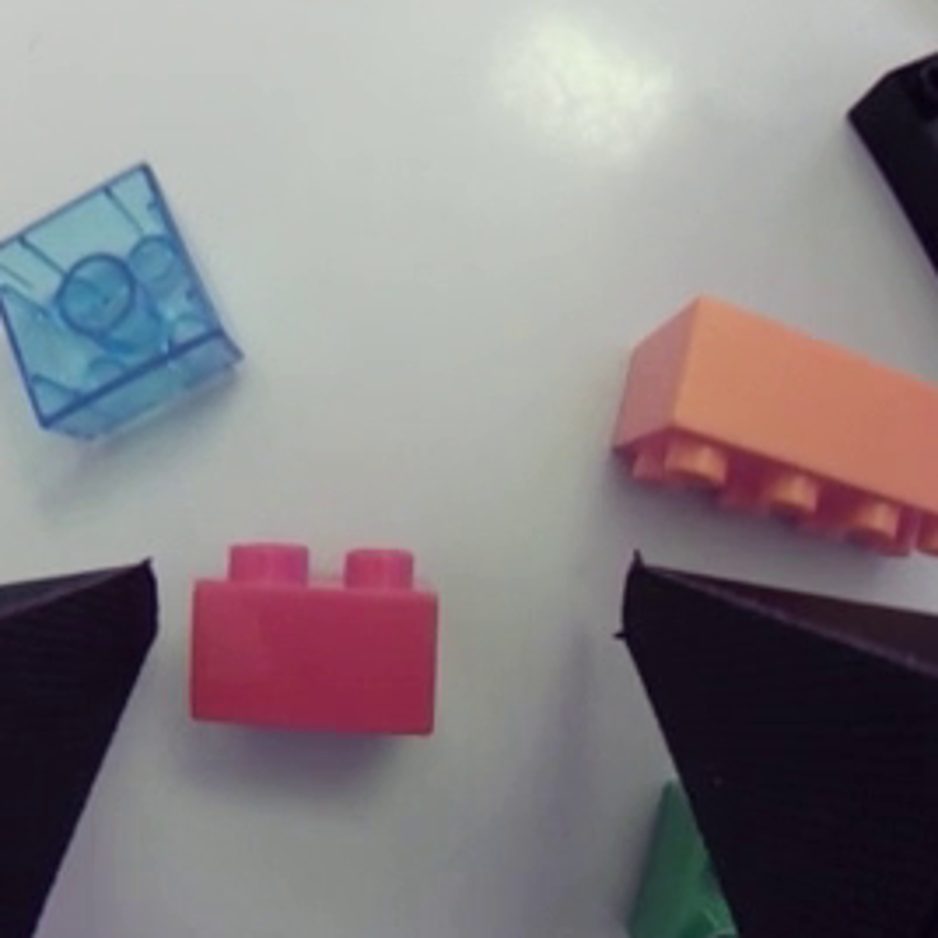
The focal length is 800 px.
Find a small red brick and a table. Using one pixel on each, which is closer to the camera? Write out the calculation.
Small red brick: at (316, 642), depth ≈ 9.5 cm
Table: at (456, 124), depth ≈ 14.1 cm
Depths: 9.5 < 14.1
Closer to the camera: small red brick
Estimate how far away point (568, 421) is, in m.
0.13
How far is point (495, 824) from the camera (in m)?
0.12
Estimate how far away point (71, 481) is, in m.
0.13
